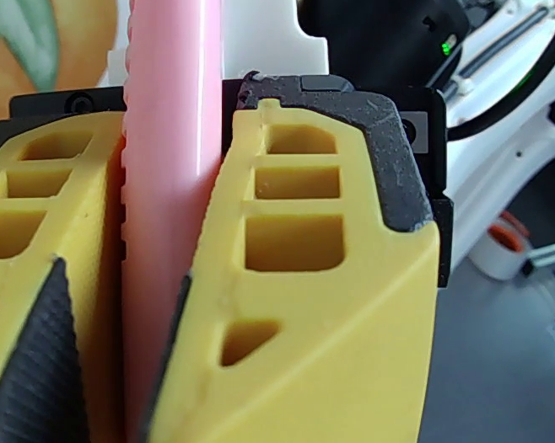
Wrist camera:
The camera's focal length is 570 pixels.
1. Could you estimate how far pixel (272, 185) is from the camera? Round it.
7 cm
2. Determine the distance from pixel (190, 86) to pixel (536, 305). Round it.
81 cm
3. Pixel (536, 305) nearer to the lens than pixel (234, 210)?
no
